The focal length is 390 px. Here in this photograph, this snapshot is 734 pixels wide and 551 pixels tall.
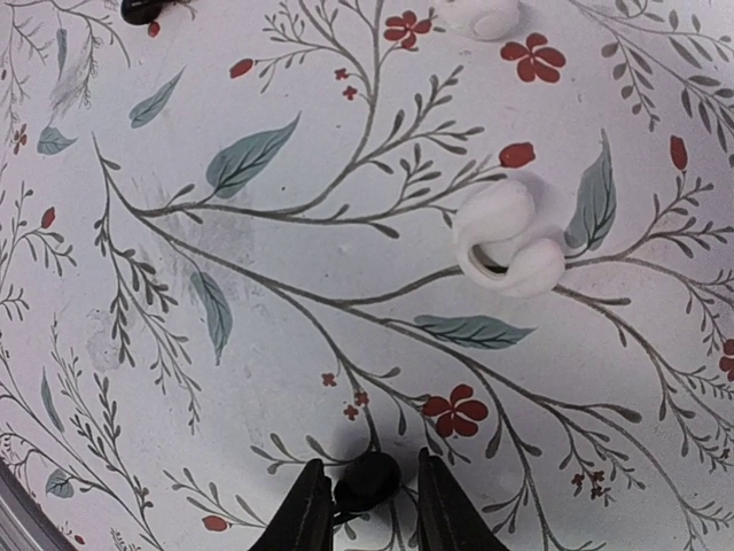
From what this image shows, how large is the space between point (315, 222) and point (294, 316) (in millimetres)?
25

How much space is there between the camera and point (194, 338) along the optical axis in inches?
4.20

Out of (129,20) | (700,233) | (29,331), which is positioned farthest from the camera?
(29,331)

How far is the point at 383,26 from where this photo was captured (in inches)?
3.73

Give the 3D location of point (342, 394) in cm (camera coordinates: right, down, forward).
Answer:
(-0.7, 3.2, 9.9)

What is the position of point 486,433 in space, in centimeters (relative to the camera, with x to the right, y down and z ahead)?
(3.1, 4.1, 9.2)

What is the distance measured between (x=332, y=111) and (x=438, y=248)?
4.6 cm

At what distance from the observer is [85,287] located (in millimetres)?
116

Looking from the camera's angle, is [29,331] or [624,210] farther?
[29,331]

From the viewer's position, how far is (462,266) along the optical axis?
0.088 meters

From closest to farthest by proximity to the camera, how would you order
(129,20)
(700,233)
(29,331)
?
1. (700,233)
2. (129,20)
3. (29,331)

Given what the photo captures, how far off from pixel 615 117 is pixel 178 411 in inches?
6.06

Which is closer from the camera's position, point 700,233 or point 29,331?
point 700,233

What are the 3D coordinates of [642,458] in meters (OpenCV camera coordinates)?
(0.078, 0.053, 0.084)

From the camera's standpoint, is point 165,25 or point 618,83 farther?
point 165,25

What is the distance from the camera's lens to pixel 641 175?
8.3 cm

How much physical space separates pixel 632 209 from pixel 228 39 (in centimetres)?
12.8

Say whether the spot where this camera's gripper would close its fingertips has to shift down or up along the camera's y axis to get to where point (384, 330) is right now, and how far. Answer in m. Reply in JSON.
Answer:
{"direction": "up", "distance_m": 0.038}

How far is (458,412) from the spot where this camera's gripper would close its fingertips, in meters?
0.027

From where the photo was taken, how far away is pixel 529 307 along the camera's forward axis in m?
0.090

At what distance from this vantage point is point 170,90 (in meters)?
0.108

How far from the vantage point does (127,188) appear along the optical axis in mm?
111

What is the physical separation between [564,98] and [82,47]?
185 mm

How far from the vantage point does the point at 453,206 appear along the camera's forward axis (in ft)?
0.305

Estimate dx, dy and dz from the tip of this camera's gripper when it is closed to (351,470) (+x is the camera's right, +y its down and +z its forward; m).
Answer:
(-0.006, 0.001, 0.003)

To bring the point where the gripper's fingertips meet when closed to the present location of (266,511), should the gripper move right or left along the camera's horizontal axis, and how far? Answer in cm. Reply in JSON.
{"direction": "left", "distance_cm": 3.3}
